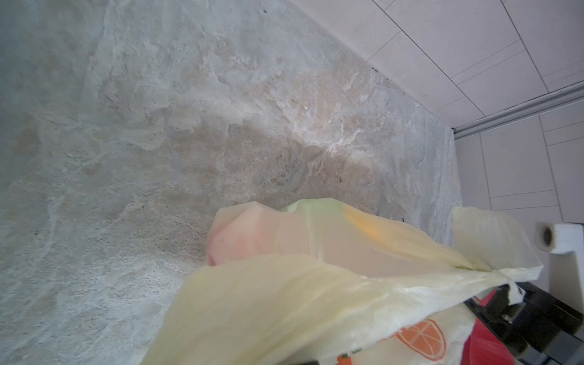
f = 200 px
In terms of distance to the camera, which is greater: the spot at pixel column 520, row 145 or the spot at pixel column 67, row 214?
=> The spot at pixel column 520, row 145 lies farther out.
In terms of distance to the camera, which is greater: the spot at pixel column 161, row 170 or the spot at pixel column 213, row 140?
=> The spot at pixel column 213, row 140 lies farther out.
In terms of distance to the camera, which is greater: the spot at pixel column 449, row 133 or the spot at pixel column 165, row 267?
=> The spot at pixel column 449, row 133 lies farther out.
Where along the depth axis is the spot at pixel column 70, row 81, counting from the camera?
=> Close to 191 mm.
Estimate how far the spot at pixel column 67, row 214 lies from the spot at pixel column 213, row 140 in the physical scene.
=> Estimated: 146 mm.
